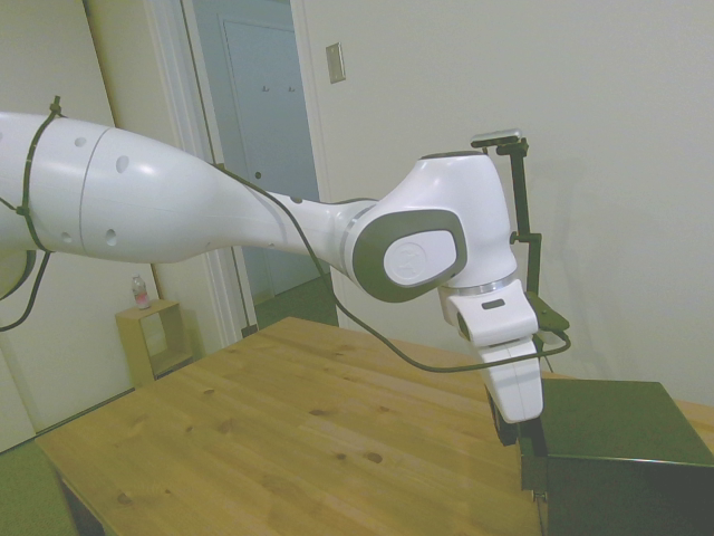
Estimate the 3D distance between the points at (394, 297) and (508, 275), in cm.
12.3
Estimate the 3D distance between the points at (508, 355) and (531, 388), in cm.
3.6
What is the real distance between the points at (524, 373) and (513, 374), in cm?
1.0
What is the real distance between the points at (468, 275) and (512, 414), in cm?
13.5
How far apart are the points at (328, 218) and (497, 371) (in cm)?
24.0
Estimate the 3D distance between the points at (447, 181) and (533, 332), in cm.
15.8
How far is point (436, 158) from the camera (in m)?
0.414
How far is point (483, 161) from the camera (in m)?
0.414
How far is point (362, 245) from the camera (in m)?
0.394
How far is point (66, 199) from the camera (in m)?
0.317
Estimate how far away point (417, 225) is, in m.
0.388
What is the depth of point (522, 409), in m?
0.402
